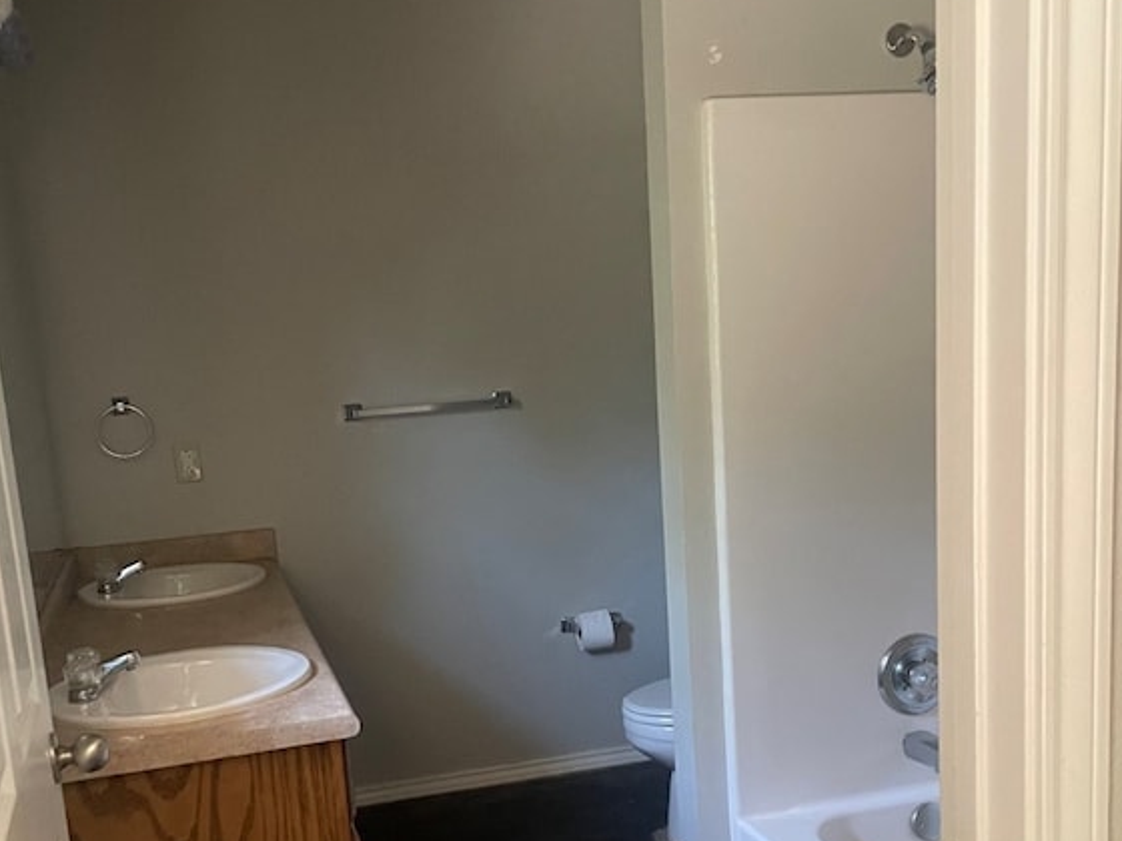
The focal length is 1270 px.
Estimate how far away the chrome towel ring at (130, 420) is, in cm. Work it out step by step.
Edge pixels: (125, 396), (125, 463)
Actual span ≈ 17.8 cm
Span in the image = 463 − 396 = 67 px
Depth = focal length × actual span ÷ span in the image = 1270 × 17.8 ÷ 67 = 337.4 cm
